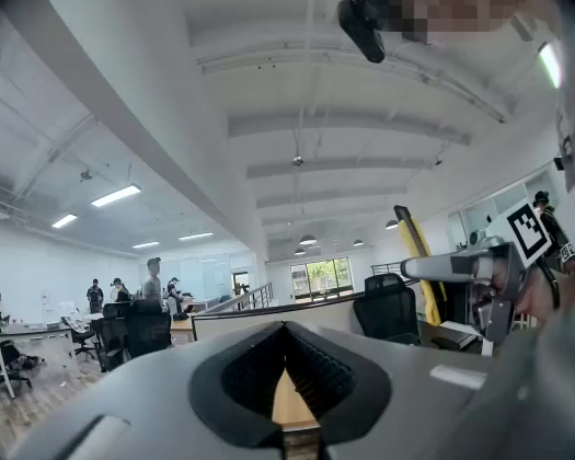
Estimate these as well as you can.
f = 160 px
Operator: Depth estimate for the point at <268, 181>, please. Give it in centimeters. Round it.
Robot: 443 cm
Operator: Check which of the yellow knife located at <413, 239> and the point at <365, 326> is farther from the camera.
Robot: The point at <365, 326>
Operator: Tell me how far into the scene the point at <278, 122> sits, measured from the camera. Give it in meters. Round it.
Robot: 2.55 m
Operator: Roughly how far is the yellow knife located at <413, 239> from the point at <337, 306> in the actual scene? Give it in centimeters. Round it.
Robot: 125 cm
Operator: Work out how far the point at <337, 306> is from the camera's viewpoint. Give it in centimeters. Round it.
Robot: 124 cm
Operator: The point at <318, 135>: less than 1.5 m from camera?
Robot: No
